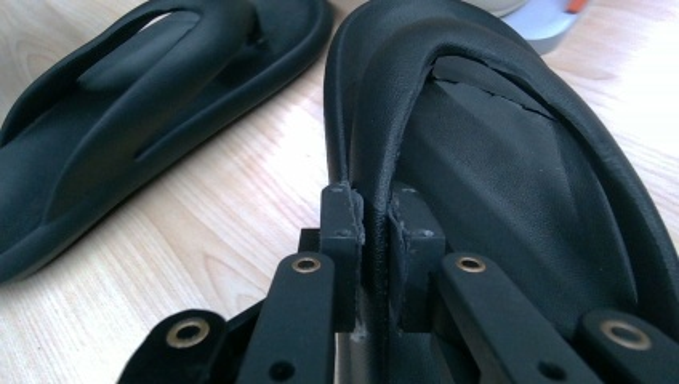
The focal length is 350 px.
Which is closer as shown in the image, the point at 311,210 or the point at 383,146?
the point at 383,146

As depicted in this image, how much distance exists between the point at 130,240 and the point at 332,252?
0.574ft

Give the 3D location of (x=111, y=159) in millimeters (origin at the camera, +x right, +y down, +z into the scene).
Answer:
(-122, -17, 186)

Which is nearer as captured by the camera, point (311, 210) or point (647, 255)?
point (647, 255)

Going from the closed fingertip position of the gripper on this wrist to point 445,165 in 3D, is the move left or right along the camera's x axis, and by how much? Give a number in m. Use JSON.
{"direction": "right", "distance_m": 0.042}

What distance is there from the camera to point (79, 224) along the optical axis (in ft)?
0.641

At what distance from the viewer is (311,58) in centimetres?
22.4

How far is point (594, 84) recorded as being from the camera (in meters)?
0.193

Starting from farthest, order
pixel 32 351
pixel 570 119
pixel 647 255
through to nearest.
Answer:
pixel 32 351 → pixel 570 119 → pixel 647 255

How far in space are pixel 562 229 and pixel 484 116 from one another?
0.063m

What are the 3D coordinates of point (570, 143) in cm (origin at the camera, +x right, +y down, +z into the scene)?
(10.9, -2.3, 16.2)

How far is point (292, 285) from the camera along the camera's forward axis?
0.065 m

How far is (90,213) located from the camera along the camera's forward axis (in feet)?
0.642

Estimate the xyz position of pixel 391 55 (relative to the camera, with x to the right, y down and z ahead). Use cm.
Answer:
(1.9, -4.8, 12.3)

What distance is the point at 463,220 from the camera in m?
0.151

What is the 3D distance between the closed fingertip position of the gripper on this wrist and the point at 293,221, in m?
0.085

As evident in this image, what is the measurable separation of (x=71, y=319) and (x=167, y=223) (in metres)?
0.070

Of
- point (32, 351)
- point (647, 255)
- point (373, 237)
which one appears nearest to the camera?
point (373, 237)

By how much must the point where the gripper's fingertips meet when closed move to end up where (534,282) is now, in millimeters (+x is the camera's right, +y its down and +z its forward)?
(68, 29, 24)

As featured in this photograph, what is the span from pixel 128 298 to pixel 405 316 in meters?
0.172

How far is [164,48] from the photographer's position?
0.204m

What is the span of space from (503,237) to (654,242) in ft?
0.163

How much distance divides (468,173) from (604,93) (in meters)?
0.101

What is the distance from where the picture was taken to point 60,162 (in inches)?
7.49

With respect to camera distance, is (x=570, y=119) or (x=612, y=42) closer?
(x=570, y=119)

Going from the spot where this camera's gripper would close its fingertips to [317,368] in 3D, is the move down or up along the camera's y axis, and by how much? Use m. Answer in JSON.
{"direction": "down", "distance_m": 0.018}

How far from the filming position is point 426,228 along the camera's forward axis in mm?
78
